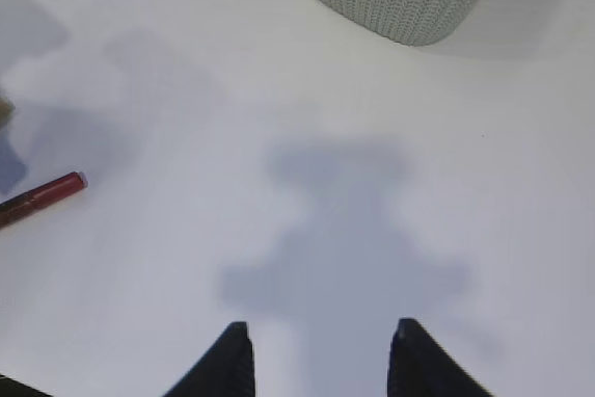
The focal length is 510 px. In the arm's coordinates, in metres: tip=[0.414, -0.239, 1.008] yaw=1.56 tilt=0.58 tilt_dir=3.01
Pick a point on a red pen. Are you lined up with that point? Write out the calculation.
Red pen: pixel (45, 195)
Going straight down, the gripper lands at: (288, 316)
Gap right in the image: about -0.160 m
Gap up in the image: about 0.081 m
Image right, in the arm's axes = (cos(yaw), sin(yaw)) = (cos(1.56), sin(1.56)) = (0.011, 1.000)
Image up, in the arm's axes = (-sin(yaw), cos(yaw)) = (-1.000, 0.011)
Move = gap right * image right + gap up * image up = -0.160 * (0.011, 1.000) + 0.081 * (-1.000, 0.011) = (-0.083, -0.159) m
Goal = tip + move = (0.414, -0.239) + (-0.083, -0.159) = (0.331, -0.398) m
Distance to move = sqrt((-0.083)^2 + (-0.159)^2) = 0.179 m
Lined up (within 0.02 m)? 0.179 >= 0.02, so no
